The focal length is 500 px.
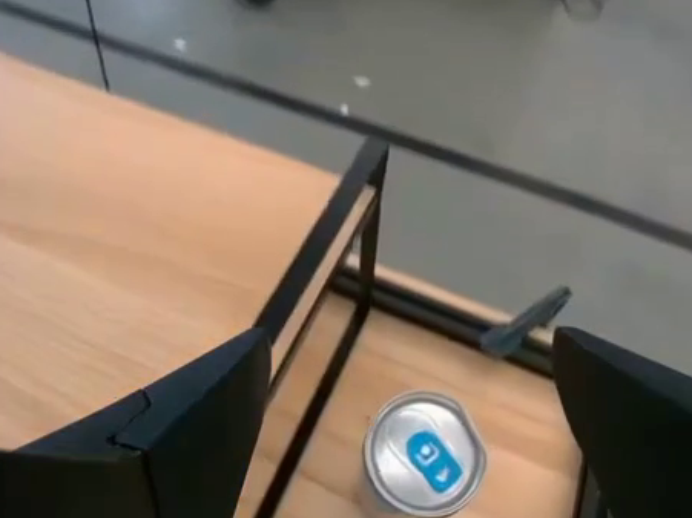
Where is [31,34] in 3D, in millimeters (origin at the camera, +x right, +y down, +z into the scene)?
(-1223, -876, 1995)

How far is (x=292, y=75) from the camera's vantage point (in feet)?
6.114

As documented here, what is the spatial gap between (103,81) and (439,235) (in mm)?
1334

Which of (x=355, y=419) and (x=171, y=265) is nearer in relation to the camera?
(x=171, y=265)

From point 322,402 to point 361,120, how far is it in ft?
4.920

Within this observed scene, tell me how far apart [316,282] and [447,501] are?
108 millimetres

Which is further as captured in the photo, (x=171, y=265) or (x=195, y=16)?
(x=195, y=16)

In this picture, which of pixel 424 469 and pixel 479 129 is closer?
pixel 424 469

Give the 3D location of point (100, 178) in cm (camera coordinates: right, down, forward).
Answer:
(-13.2, -4.3, 27.4)

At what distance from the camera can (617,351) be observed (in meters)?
0.088

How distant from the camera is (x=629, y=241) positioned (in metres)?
1.470

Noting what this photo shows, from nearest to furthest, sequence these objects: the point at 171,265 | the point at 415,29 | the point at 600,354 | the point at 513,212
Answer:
1. the point at 600,354
2. the point at 171,265
3. the point at 513,212
4. the point at 415,29

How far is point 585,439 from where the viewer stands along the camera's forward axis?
92mm

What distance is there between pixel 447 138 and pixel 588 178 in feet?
1.592

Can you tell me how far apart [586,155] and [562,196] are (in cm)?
23.1

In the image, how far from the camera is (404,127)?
5.648ft

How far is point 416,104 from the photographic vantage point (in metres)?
1.791

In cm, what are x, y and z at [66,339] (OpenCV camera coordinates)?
(-12.2, 3.5, 22.3)

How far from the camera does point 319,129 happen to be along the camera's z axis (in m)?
1.708

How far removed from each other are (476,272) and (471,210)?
0.225m

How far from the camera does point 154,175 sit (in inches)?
10.90

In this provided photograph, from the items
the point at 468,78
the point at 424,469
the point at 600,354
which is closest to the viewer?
the point at 600,354

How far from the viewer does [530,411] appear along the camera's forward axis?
1.167 feet
